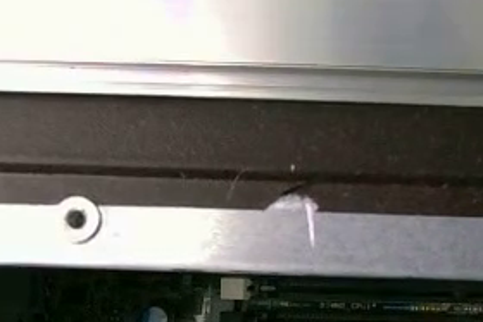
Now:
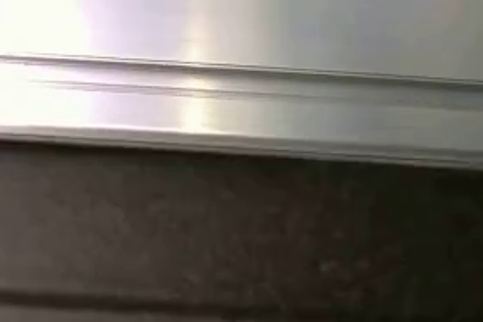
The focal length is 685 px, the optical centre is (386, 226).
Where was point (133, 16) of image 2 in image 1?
[273, 26]
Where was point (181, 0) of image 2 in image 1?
[314, 11]
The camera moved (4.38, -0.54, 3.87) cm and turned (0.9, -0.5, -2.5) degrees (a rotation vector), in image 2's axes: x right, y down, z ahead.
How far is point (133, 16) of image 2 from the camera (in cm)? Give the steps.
In image 1: (273, 26)
Lens distortion: small
With the camera's turn undone = (273, 26) rotated by (-0.9, 0.5, 2.5) degrees = (288, 33)
Shift in x = 288 - 133 = 155 px
Pixels from centre = 288 - 386 = -98 px
Depth = (focal length · move right - pixels from centre · move ahead) / shift = (685 · 4.38 - (-98) · 3.87) / 155 = (3000.3 - (-379.26)) / 155 = 3379.56 / 155 = 21.8 cm
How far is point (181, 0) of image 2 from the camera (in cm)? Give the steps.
In image 1: (314, 11)
Lens distortion: small
With the camera's turn undone = (314, 11) rotated by (-0.9, 0.5, 2.5) degrees = (330, 20)
Shift in x = 330 - 181 = 149 px
Pixels from centre = 330 - 386 = -56 px
Depth = (focal length · move right - pixels from centre · move ahead) / shift = (685 · 4.38 - (-56) · 3.87) / 149 = (3000.3 - (-216.72)) / 149 = 3217.02 / 149 = 21.6 cm
